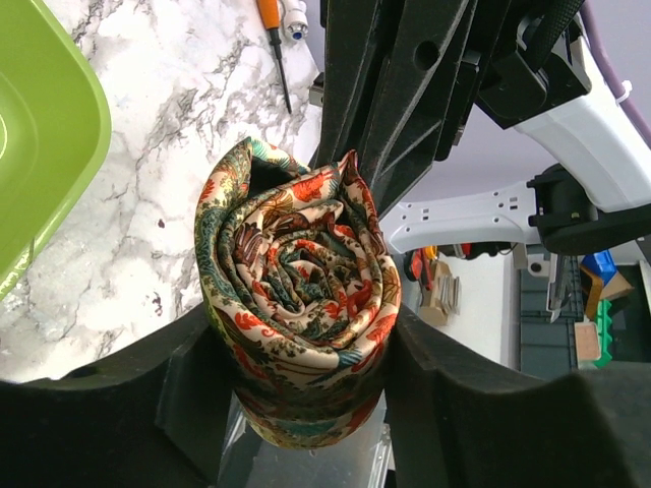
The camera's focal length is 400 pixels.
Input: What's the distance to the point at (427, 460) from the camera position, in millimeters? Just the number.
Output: 81
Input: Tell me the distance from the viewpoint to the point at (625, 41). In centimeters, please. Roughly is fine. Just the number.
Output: 54
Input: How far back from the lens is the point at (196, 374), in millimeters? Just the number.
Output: 89
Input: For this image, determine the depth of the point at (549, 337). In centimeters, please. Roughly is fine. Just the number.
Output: 236
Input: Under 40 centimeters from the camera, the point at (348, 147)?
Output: Yes.
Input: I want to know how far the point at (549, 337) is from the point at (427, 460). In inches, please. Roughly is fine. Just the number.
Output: 105
